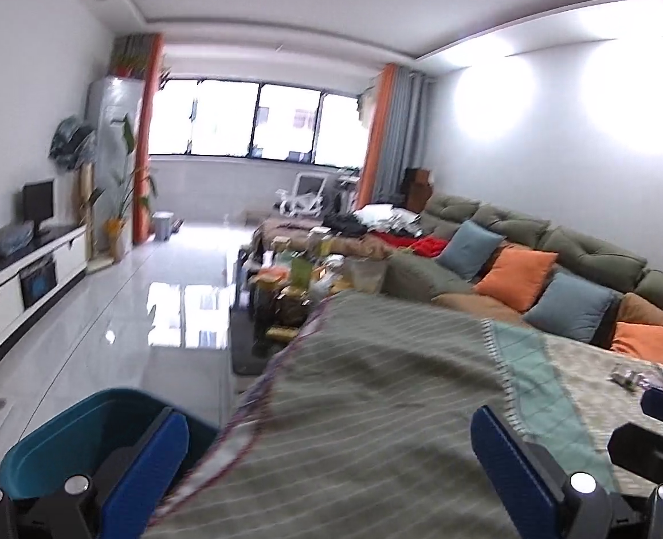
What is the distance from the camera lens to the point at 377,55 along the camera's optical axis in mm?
3313

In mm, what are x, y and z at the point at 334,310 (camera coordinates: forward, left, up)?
(462, -4, -54)

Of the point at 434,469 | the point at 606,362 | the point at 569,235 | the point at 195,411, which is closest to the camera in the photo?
the point at 434,469

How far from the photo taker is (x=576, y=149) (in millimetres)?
1824

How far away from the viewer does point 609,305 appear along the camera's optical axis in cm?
125.0

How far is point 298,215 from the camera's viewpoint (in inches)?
155.40

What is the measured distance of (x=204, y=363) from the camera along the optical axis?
1.548 metres

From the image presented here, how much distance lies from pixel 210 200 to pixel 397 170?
2.489m

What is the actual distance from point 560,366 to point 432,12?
9.451 feet

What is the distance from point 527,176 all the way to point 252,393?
8.686 ft

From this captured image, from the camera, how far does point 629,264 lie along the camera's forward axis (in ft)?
4.225

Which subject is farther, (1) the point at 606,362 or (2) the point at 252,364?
(2) the point at 252,364

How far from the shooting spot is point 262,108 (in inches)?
181.18

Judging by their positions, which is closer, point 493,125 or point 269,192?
point 493,125

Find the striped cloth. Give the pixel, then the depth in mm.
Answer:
(359, 444), 224 mm

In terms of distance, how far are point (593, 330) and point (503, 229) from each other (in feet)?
3.491

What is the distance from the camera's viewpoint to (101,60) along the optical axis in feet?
8.237

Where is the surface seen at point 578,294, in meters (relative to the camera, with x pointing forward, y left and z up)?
(1.380, -1.176, -0.086)
